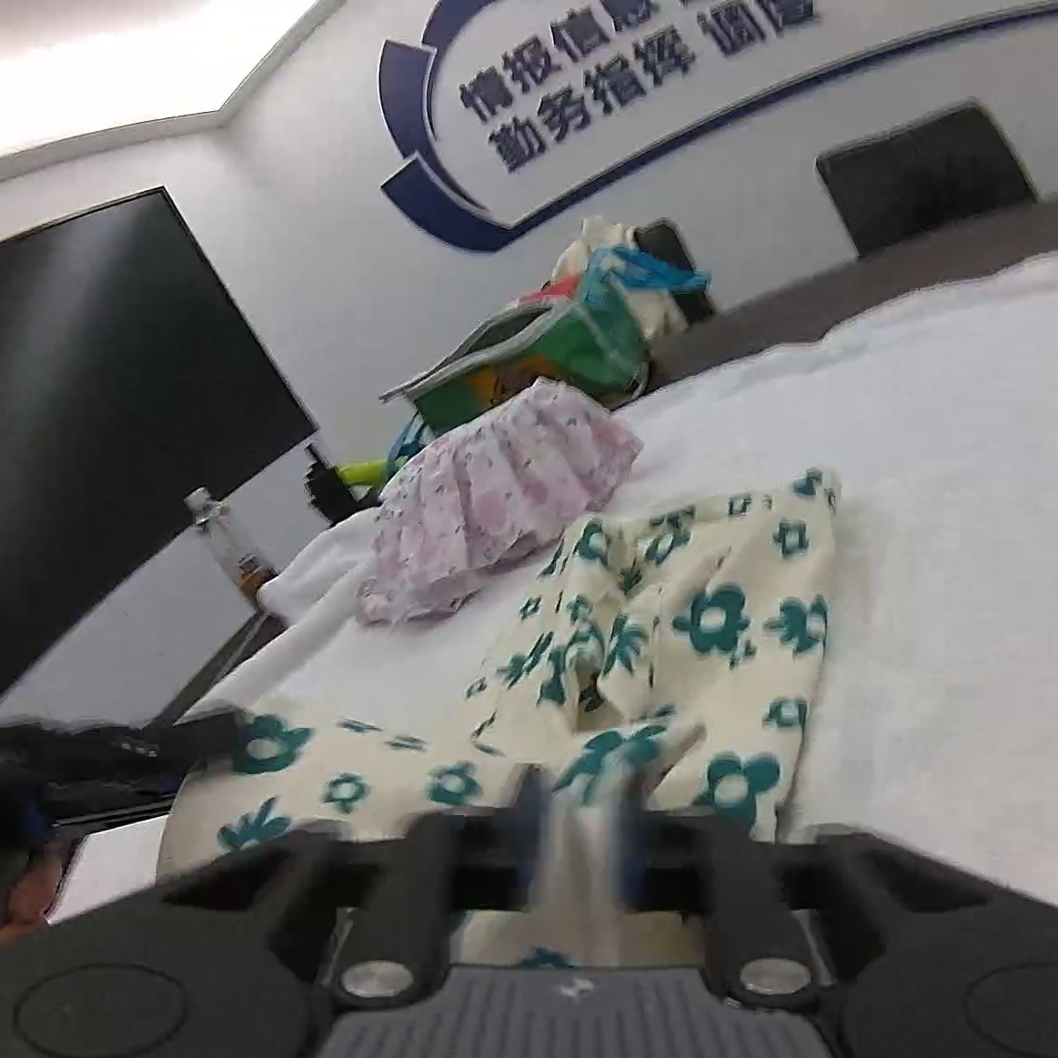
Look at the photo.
Query: wondering how long the pink frilly garment is
Answer in mm.
Result: The true length of the pink frilly garment, not its pixel size, is 206mm.
Query: Please determine how far apart the bottle at 214,519 and the green bag at 588,342 are. Answer in mm.
Result: Taking depth into account, the bottle at 214,519 and the green bag at 588,342 are 566mm apart.
Query: What's the depth to the green bag? Answer in mm.
Result: From the viewpoint of this photo, the green bag is 730mm away.
